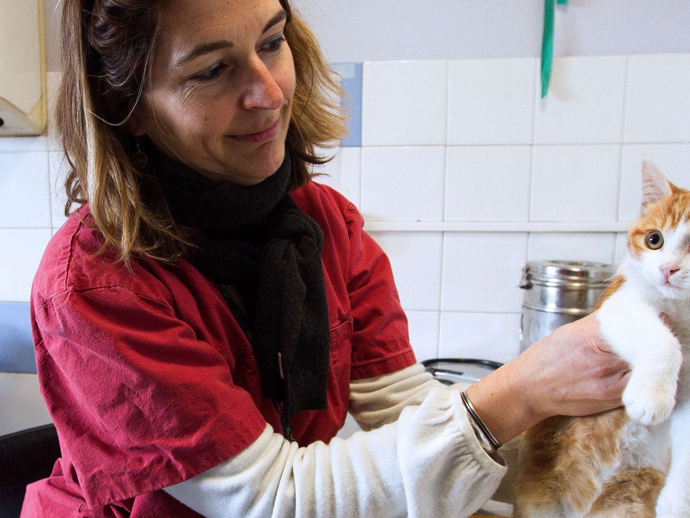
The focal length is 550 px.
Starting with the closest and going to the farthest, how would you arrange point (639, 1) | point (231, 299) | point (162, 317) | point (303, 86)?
point (162, 317) → point (231, 299) → point (303, 86) → point (639, 1)

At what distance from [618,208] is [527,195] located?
228 mm

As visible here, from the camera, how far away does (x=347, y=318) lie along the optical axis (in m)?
0.84

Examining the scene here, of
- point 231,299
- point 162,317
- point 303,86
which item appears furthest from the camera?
point 303,86

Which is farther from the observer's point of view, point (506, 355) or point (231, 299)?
point (506, 355)

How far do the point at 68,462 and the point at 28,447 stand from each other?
41 cm

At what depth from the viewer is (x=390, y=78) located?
4.62 feet

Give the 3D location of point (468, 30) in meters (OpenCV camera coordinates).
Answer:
(0.31, -0.58, 1.37)

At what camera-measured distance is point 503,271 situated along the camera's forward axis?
143 centimetres

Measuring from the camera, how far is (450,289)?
147 centimetres

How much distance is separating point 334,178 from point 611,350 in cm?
102

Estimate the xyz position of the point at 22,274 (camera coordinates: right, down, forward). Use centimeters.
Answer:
(-91, 4, 162)

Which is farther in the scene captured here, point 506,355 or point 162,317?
point 506,355

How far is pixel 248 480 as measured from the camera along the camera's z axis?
0.57 meters

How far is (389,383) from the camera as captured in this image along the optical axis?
0.85 metres

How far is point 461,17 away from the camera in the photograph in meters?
1.37

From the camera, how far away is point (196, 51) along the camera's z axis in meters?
0.60

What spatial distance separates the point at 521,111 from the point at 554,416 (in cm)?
94

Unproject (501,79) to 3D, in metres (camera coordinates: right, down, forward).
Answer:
(0.40, -0.45, 1.36)

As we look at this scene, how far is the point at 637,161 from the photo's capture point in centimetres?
134

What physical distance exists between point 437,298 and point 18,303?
120 centimetres

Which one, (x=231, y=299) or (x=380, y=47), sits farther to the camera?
(x=380, y=47)

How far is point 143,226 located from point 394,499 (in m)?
0.41
